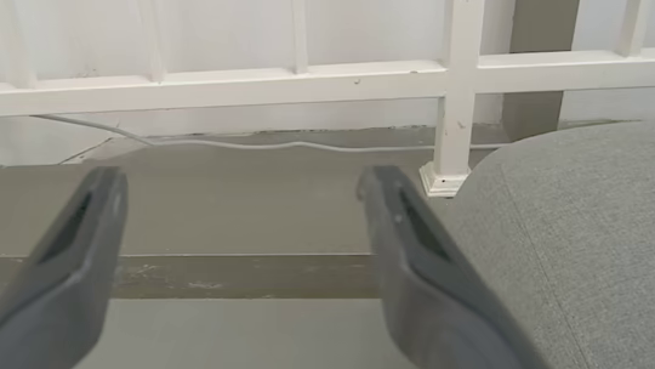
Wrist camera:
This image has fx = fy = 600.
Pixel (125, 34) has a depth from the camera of 38 in.
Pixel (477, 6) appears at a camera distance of 29 in.
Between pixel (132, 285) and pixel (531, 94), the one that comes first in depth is pixel (132, 285).
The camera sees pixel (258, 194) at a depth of 34 in.
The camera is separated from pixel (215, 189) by 35 in.
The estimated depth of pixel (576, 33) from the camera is 38 in.
